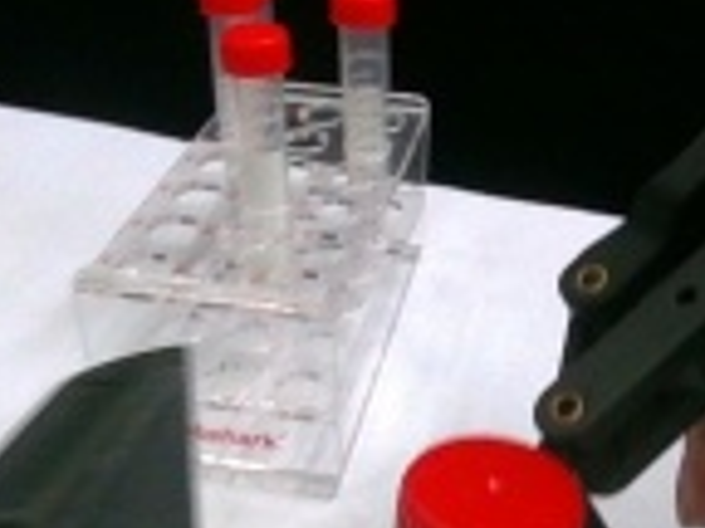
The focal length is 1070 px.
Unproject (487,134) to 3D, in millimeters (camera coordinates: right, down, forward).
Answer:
(131, -123, 1042)

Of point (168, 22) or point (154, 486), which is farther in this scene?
point (168, 22)

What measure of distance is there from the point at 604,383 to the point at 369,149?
0.259 metres

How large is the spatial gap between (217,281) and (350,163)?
89 mm

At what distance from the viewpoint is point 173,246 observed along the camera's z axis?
1.117 feet

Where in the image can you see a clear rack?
[271,261]

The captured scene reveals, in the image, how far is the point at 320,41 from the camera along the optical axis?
1.111m

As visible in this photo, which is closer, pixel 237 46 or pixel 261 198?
pixel 237 46

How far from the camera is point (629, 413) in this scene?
151mm

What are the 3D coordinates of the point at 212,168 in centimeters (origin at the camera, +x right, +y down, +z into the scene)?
(-4.8, -3.2, 38.5)

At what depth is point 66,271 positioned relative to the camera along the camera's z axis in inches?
18.07

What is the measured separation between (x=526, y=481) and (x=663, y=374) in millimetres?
40

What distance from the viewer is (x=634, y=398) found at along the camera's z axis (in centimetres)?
14.9

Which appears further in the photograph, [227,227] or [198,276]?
[227,227]

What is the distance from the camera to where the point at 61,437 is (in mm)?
85

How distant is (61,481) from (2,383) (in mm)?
335

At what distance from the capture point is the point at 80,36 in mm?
1334

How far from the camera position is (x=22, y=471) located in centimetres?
8.0
